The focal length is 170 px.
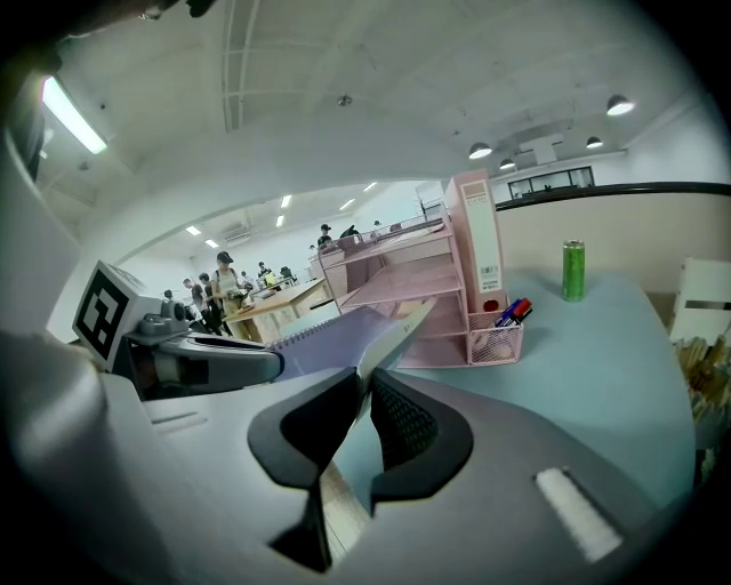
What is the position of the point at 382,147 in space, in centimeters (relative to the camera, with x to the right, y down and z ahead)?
(29.2, -281.5, 293.7)

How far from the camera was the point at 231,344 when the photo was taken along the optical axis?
0.481 feet

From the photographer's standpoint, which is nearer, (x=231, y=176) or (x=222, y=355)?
(x=222, y=355)

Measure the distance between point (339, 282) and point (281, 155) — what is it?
2.968m

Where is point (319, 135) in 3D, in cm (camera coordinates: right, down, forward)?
(-82.4, -256.4, 230.5)

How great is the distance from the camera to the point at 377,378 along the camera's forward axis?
92 mm

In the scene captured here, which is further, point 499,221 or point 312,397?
point 499,221

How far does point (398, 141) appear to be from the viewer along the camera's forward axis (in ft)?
10.000

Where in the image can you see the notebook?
(394, 334)

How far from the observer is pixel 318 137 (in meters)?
2.308

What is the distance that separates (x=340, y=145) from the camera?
2.536 m

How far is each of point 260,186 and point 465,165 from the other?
572.5 cm

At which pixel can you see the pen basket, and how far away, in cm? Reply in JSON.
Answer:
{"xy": [504, 334], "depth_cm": 23.4}

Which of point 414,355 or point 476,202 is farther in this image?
point 414,355

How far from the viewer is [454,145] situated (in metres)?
3.667

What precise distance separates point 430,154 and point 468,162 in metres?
1.934

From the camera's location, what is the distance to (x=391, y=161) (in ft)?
10.336

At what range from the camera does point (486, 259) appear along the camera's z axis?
0.264 m

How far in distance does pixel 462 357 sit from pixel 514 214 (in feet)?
1.914
